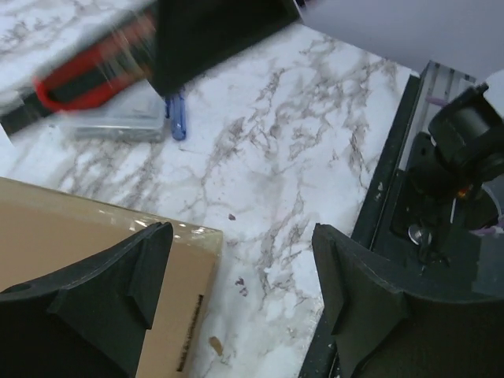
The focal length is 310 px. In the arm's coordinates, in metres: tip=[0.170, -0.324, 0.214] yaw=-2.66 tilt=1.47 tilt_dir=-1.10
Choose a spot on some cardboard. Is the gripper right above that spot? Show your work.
Cardboard: at (57, 220)
Going straight down, the gripper lands at: (224, 320)
Gap right in the picture: about -0.162 m
Gap up in the picture: about 0.071 m
Picture right, in the arm's axes = (cos(yaw), sin(yaw)) = (cos(-2.66), sin(-2.66)) = (-0.886, -0.463)
Picture up, in the arm's axes = (-sin(yaw), cos(yaw)) = (0.463, -0.886)
Move = gap right * picture right + gap up * picture up = -0.162 * (-0.886, -0.463) + 0.071 * (0.463, -0.886) = (0.176, 0.012) m
Goal = tip + move = (0.170, -0.324) + (0.176, 0.012) = (0.346, -0.312) m
Distance to move = sqrt(0.176^2 + 0.012^2) = 0.176 m
Lined up (within 0.02 m)? 0.176 >= 0.02, so no
